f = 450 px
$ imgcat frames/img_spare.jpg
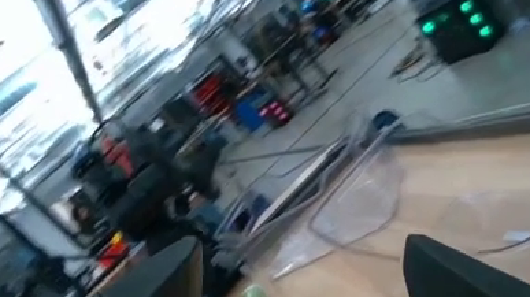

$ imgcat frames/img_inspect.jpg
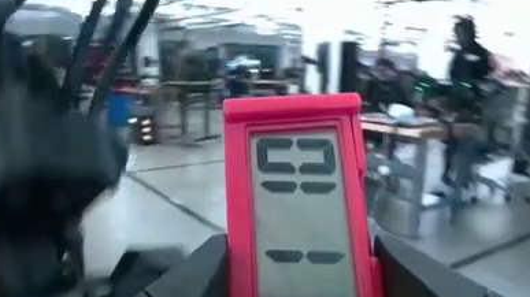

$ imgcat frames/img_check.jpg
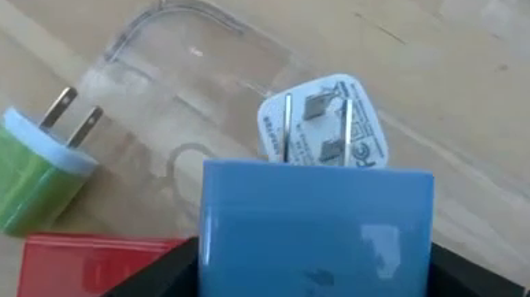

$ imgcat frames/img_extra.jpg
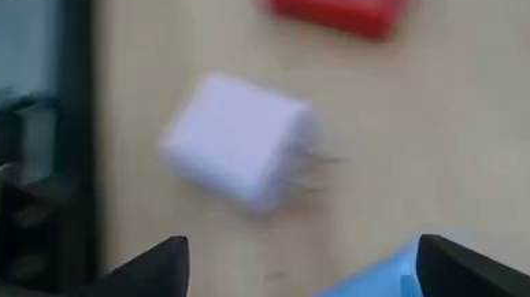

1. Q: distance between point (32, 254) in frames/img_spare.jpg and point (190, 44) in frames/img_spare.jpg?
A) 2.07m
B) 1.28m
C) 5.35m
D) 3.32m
D
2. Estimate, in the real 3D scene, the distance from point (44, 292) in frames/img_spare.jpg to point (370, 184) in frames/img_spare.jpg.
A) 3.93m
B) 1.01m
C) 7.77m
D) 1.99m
D
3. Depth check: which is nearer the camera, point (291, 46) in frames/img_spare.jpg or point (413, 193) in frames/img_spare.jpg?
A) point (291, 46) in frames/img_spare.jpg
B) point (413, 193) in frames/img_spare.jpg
B
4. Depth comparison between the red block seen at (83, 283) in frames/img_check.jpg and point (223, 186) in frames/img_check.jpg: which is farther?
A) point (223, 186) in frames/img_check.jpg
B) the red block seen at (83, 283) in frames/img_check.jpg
B
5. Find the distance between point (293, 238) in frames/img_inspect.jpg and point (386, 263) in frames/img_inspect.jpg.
0.02m
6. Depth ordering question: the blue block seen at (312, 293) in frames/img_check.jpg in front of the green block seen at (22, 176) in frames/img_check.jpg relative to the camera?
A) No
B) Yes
B
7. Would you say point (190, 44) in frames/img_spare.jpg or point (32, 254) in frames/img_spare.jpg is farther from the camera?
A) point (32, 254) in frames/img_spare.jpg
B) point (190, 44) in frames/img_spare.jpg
B
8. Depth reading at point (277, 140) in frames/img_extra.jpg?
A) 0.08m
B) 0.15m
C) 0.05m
B
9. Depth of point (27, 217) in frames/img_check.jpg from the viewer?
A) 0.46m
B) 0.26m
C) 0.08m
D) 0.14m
D
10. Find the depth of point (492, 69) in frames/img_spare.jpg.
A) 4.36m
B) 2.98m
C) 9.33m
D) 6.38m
B
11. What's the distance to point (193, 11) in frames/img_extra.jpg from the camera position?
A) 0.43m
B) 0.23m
B
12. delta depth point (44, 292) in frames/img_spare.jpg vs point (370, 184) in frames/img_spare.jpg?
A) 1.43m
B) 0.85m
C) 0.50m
A
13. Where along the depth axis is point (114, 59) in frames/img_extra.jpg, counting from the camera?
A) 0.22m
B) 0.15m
A
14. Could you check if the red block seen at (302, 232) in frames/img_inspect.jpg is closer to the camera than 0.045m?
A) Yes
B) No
B
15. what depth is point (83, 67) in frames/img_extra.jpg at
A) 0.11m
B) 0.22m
B
